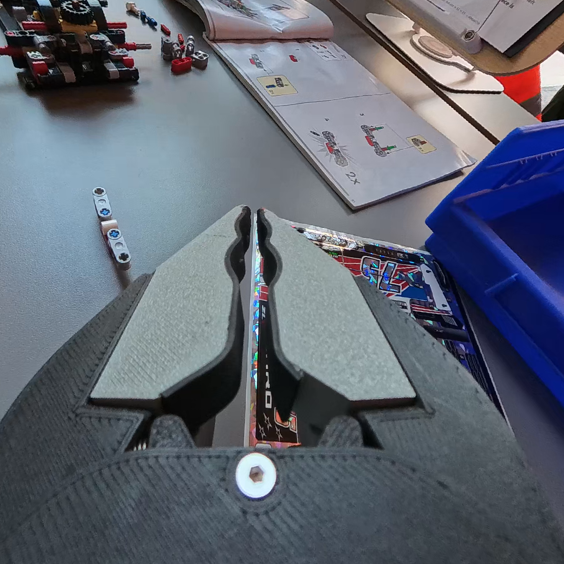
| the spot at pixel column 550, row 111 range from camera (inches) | 54.0 |
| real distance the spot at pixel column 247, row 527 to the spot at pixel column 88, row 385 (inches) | 1.6 |
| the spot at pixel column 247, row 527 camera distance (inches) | 1.9 |
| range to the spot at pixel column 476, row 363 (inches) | 9.4 |
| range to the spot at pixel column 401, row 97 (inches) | 16.3 |
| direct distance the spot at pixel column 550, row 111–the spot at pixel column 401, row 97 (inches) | 55.3 |
